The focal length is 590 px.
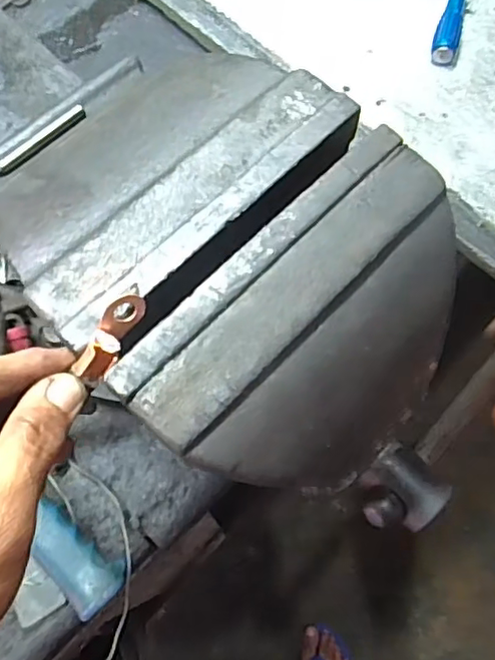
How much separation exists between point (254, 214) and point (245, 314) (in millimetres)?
52

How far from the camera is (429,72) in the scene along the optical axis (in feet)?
2.06

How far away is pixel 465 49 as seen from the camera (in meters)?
0.64

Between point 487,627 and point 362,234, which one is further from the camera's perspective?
point 487,627

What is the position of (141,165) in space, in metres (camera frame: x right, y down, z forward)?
(-0.057, -0.089, 0.319)

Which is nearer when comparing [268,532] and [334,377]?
[334,377]

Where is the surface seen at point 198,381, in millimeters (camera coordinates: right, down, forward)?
(-22, 22, 271)

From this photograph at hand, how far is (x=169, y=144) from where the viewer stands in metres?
0.32

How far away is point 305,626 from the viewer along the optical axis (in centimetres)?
127.4

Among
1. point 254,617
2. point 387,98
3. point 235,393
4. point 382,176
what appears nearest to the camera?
point 235,393

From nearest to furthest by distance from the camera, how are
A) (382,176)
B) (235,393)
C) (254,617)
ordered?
(235,393)
(382,176)
(254,617)

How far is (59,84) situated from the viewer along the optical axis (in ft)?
1.53

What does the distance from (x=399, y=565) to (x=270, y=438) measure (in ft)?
3.76

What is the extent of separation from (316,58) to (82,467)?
0.48 metres

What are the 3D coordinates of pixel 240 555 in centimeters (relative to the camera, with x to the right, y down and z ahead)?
(-1.2, 47.7, 130.5)

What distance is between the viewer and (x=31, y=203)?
319 millimetres

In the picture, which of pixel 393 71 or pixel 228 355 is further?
pixel 393 71

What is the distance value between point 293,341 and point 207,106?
14.9cm

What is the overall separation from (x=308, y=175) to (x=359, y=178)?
0.03m

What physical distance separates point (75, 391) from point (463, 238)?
441 millimetres

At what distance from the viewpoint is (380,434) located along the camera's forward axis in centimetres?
36.5

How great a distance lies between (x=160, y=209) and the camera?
0.979 ft

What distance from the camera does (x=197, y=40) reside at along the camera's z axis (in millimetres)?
663
